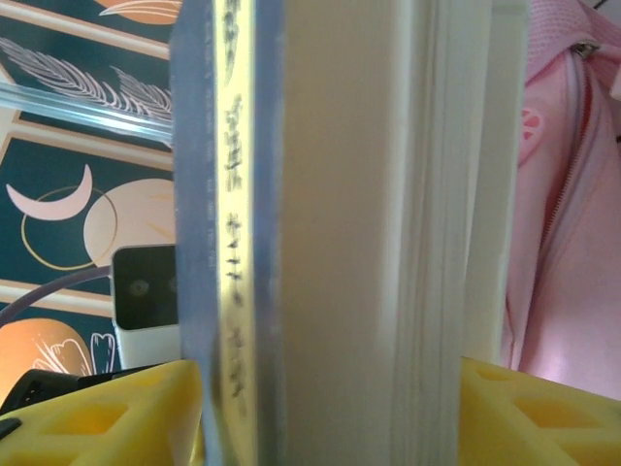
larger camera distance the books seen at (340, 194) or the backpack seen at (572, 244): the backpack
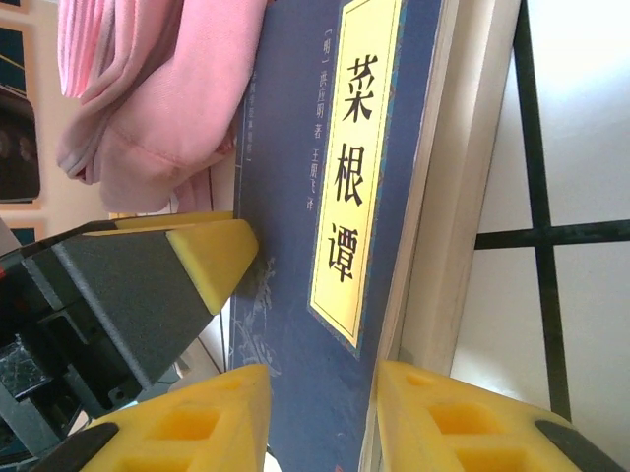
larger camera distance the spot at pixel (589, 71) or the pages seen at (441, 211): the pages seen at (441, 211)
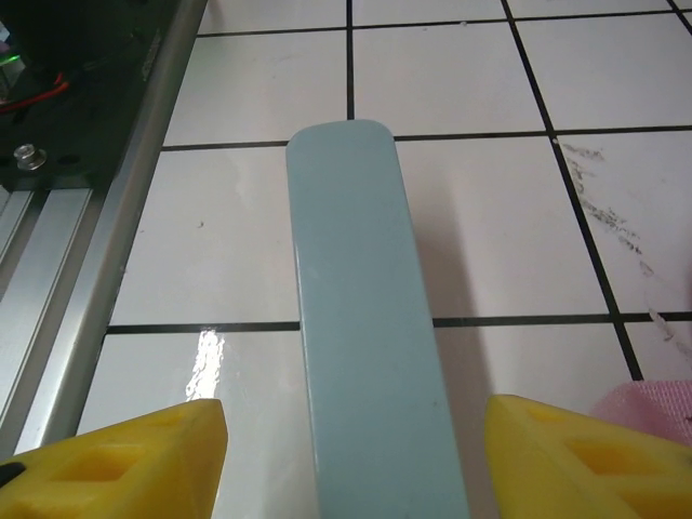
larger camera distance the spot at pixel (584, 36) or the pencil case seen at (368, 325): the spot at pixel (584, 36)
